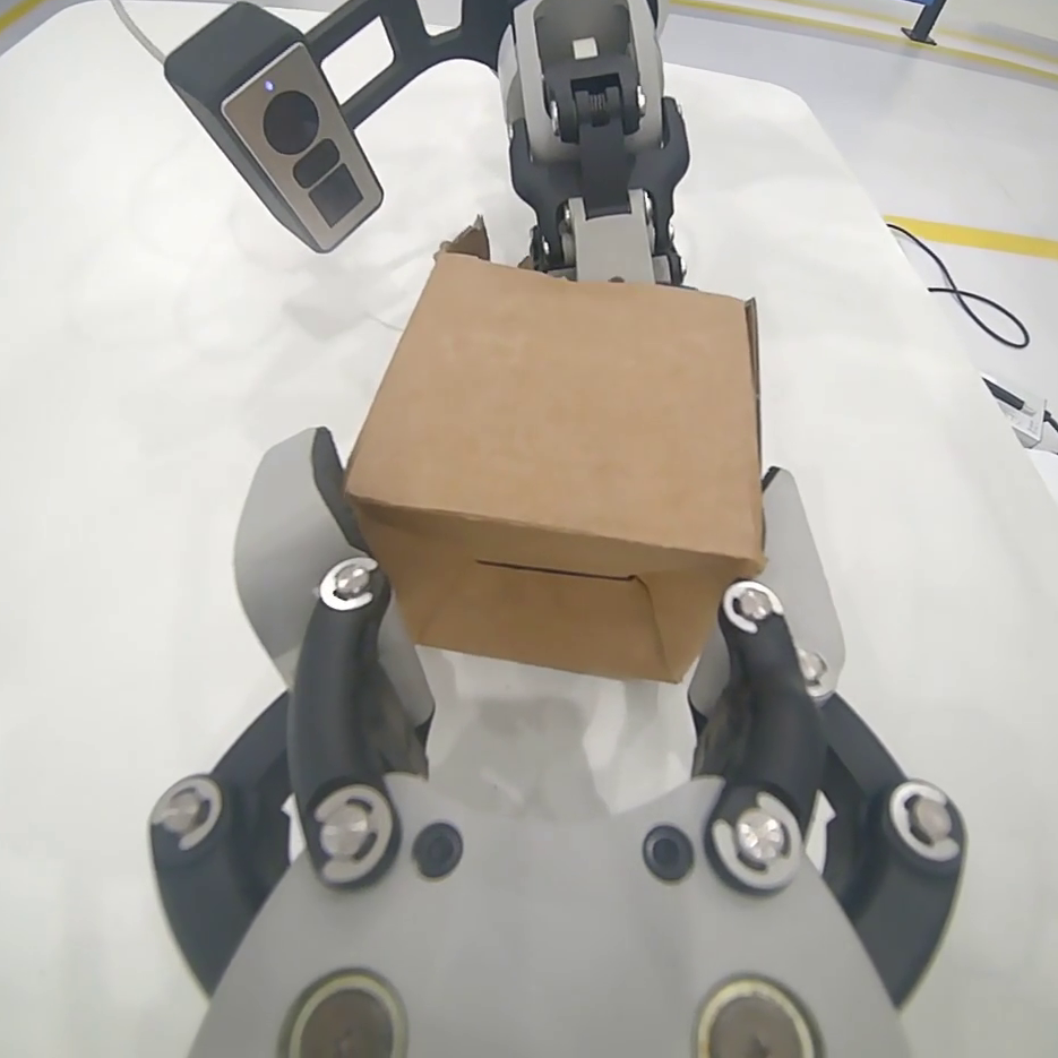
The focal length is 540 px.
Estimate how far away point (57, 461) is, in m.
0.178
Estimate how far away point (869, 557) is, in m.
0.203
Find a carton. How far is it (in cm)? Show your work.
Pixel: (566, 404)
Opposite edges: (359, 434), (762, 503)
Apparent size = √((762 - 359)² + (503 - 434)²) = 409 px
Actual size ≈ 8.0 cm
Depth = focal length × actual size / apparent size = 540 × 8.0 / 409 = 10.6 cm
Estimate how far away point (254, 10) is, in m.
0.144
